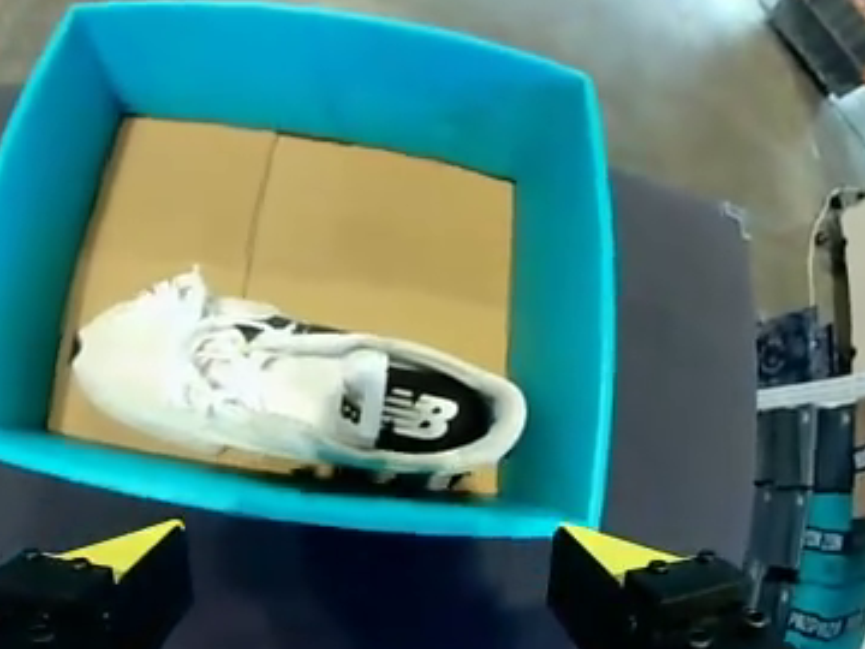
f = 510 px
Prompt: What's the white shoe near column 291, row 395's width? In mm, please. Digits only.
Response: 80

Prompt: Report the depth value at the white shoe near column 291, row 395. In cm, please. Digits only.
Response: 26.3

